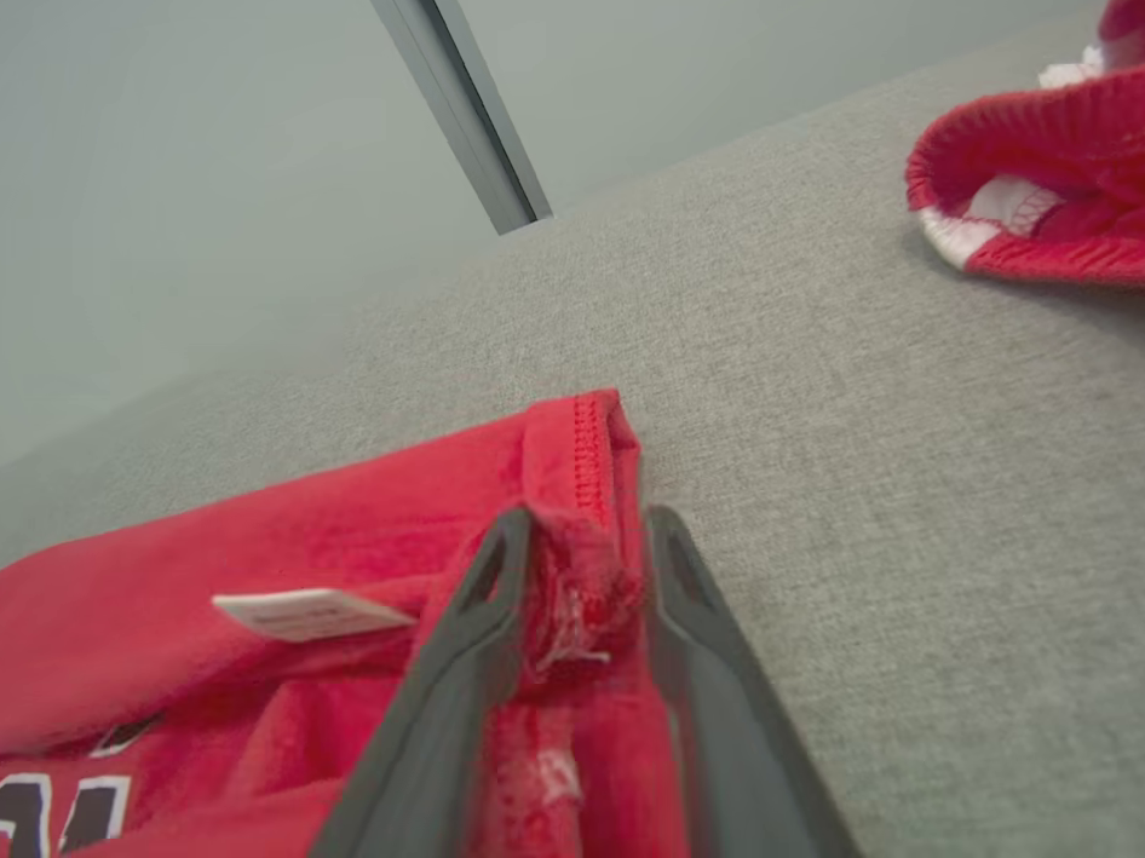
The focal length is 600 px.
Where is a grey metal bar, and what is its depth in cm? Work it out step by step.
Position in the image: (460, 108)
Endpoints: (434, 114), (493, 82)
Apparent size = √((493 - 434)² + (114 - 82)²) = 67 px
True size ≈ 6.6 cm
Distance = focal length × true size / apparent size = 600 × 6.6 / 67 = 59.1 cm
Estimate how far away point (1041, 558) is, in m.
0.100
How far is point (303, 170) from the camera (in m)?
0.626
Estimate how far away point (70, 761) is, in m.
0.148
